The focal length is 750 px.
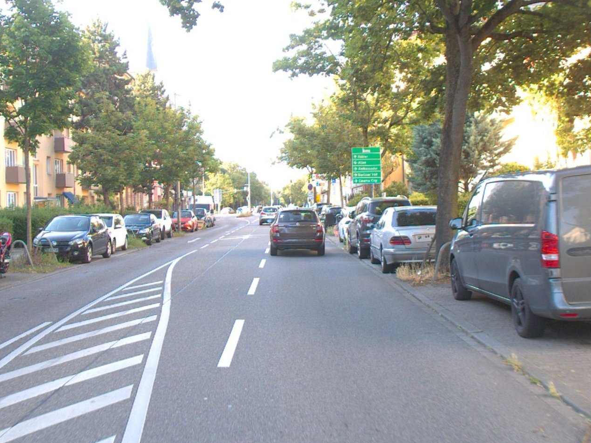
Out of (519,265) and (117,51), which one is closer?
(519,265)

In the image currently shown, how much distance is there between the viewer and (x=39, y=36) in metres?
19.9

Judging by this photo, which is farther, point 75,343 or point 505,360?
point 75,343

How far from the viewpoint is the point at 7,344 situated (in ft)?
29.6

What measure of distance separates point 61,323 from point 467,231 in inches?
239

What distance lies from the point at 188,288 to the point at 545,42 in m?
8.23

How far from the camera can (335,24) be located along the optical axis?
50.5 ft

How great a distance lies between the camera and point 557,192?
7918 mm

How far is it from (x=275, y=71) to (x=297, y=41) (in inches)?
48.3

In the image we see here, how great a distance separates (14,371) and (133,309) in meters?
4.30

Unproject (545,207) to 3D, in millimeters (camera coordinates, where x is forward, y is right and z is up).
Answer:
(7997, 2633, 145)

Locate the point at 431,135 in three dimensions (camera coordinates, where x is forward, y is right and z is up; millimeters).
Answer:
(33385, 6023, 3628)

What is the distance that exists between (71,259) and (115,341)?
14899mm

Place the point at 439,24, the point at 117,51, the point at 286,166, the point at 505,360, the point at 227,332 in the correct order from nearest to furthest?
the point at 505,360 < the point at 227,332 < the point at 439,24 < the point at 117,51 < the point at 286,166

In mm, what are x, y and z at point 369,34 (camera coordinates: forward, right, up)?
(15576, 1537, 3700)

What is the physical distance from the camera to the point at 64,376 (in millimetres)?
6954

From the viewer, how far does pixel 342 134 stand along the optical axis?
3885 centimetres

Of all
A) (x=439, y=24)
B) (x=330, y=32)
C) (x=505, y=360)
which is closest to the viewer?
(x=505, y=360)

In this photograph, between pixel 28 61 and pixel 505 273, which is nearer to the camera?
pixel 505 273

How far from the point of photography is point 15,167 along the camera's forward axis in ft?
169

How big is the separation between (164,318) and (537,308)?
495cm

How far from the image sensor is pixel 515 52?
16.1 meters

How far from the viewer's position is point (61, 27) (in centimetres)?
2053
